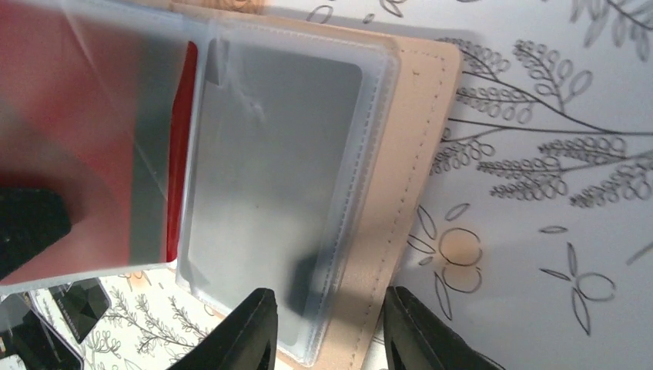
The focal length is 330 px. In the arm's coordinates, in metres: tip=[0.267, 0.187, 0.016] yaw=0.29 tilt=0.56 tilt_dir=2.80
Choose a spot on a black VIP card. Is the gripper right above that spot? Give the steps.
Black VIP card: pixel (80, 297)
Going straight down, the gripper lands at: (338, 302)
Error right in the picture ~ -0.165 m
Error up in the picture ~ -0.036 m
Picture right, in the arm's axes = (cos(yaw), sin(yaw)) = (cos(0.29), sin(0.29)) = (0.958, 0.286)
Picture up, in the arm's axes = (-sin(yaw), cos(yaw)) = (-0.286, 0.958)
Move = error right * picture right + error up * picture up = -0.165 * (0.958, 0.286) + (-0.036) * (-0.286, 0.958) = (-0.148, -0.082) m
Goal = tip + move = (0.267, 0.187) + (-0.148, -0.082) = (0.119, 0.105) m
Distance to move = sqrt((-0.148)**2 + (-0.082)**2) = 0.169 m
Lined up (within 0.02 m)? 0.169 >= 0.02, so no
